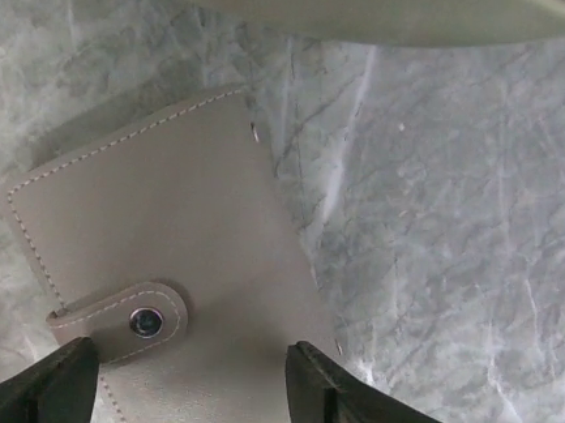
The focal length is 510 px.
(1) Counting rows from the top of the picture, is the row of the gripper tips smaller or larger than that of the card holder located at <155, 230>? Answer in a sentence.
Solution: The row number is larger for the gripper tips.
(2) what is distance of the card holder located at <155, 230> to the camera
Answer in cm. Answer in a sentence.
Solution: The camera sees the card holder located at <155, 230> at a depth of 14.9 centimetres.
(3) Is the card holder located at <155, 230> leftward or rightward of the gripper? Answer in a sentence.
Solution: Aligning the TCP with the card holder located at <155, 230> requires a shift to the left.
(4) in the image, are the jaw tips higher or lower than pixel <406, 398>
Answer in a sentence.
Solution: The jaw tips are higher in the image.
